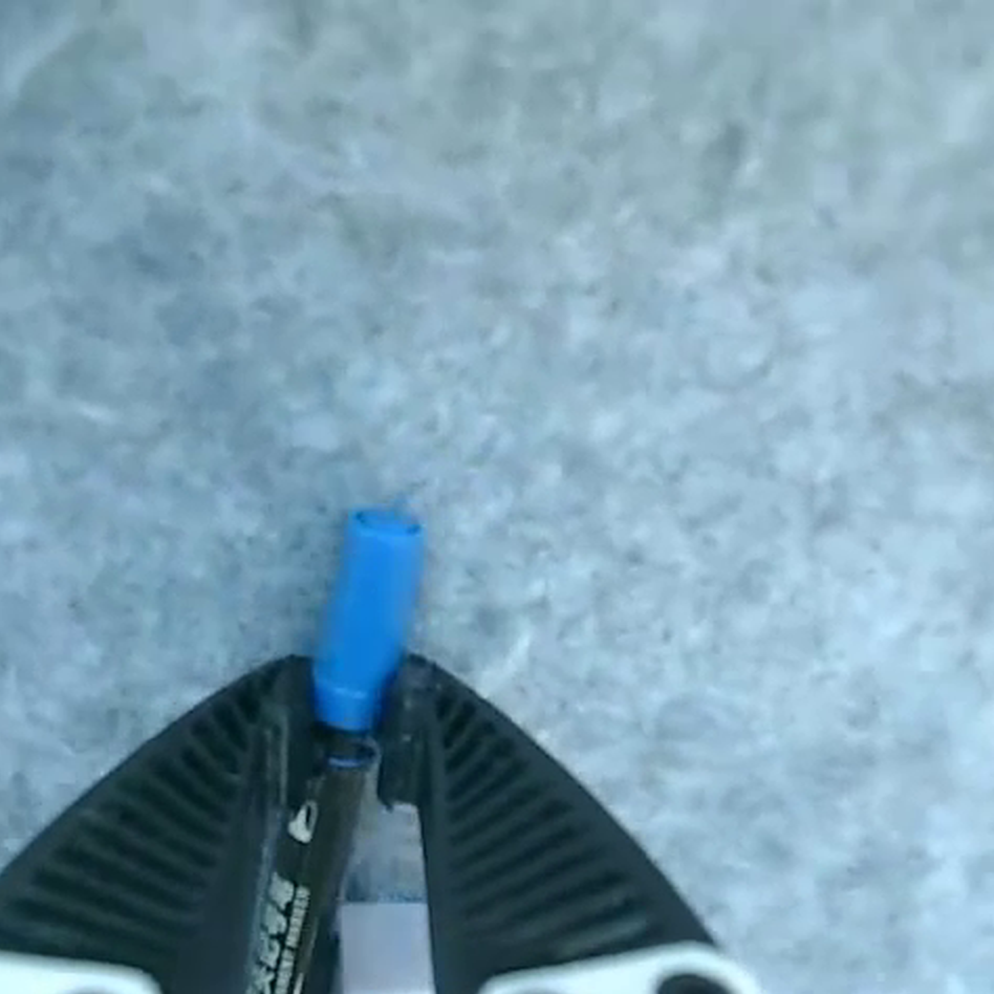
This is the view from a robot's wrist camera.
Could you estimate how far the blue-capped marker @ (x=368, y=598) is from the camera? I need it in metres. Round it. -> Roughly 0.11 m
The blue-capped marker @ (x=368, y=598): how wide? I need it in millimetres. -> Roughly 10 mm
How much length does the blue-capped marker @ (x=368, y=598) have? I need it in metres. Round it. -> Roughly 0.03 m
